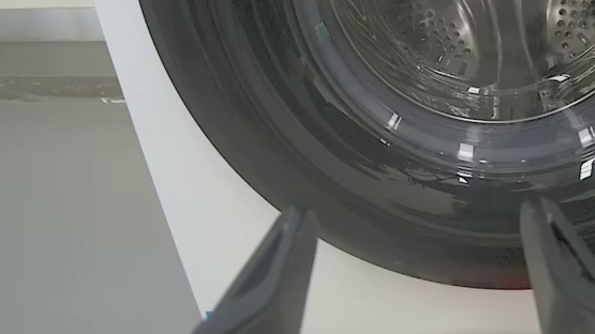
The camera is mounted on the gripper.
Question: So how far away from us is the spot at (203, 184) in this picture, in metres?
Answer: 0.450m

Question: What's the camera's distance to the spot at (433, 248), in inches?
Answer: 15.1in

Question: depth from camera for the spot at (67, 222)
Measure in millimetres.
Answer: 882mm

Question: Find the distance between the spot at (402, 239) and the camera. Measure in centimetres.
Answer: 38.8cm

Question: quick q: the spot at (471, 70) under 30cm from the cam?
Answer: No

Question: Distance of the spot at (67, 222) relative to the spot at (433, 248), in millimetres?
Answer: 659mm

